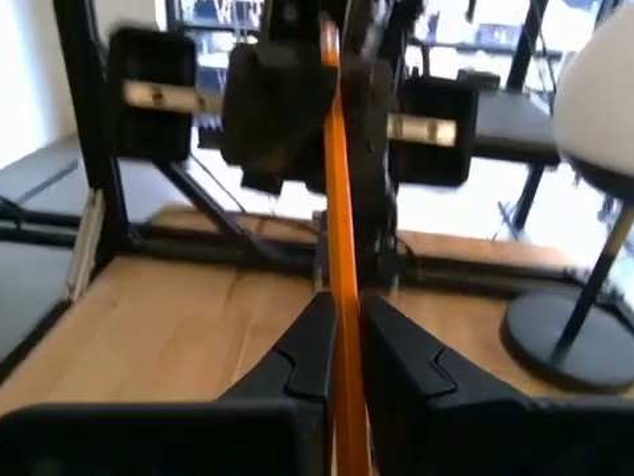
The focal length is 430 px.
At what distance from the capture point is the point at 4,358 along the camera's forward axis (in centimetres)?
45.1

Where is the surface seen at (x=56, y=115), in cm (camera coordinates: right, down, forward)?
(-198.0, -92.6, 319.5)

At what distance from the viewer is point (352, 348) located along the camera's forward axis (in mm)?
98

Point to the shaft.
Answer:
(340, 347)

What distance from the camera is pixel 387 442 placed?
7.6 centimetres

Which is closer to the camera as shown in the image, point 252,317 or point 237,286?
point 252,317

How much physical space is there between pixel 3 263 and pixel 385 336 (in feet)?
7.608

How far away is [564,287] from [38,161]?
10.607ft

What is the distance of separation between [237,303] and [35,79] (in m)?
3.288

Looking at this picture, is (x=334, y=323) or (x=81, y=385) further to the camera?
(x=81, y=385)

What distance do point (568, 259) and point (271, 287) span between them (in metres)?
0.477

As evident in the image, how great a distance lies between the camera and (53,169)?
2784 mm

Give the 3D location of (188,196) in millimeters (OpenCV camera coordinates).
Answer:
(-172, -55, 570)

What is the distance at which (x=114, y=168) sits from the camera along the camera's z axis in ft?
1.866

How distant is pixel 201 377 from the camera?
457 mm

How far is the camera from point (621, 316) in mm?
584

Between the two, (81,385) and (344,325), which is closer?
(344,325)

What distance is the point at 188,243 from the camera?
0.649 m
